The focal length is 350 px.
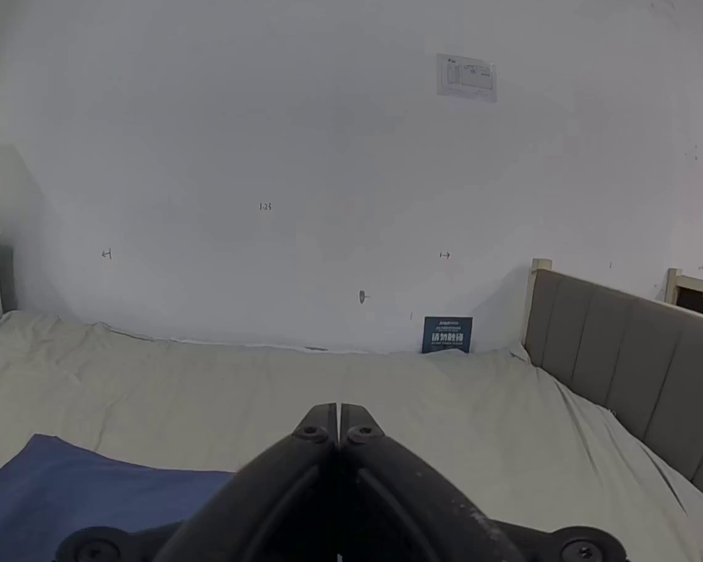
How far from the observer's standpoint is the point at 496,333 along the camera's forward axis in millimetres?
1225

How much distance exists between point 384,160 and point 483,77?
0.497 m

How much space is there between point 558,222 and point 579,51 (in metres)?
0.749

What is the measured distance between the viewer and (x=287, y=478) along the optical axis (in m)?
0.073

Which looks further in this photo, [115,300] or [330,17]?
[115,300]

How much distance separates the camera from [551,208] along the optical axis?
1155 mm

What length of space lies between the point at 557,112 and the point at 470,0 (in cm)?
55.2

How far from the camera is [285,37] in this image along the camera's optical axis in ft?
3.366

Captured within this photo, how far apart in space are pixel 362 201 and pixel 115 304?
40.34 inches

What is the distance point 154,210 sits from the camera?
3.674 ft

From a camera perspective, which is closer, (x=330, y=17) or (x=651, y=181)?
(x=330, y=17)

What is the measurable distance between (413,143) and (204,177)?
0.727m

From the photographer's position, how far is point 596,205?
1.155 metres

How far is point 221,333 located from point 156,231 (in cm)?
43.9

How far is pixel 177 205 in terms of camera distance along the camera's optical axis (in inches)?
44.08

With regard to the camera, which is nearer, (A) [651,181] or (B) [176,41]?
(B) [176,41]

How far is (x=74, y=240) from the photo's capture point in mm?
1128

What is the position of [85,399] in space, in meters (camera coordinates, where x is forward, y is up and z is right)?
(0.623, -0.282, -0.601)

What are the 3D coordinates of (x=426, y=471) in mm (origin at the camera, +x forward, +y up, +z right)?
(75, -45, 18)

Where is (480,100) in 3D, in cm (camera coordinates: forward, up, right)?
(108.4, 63.3, 46.3)

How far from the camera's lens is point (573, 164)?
3.700 feet
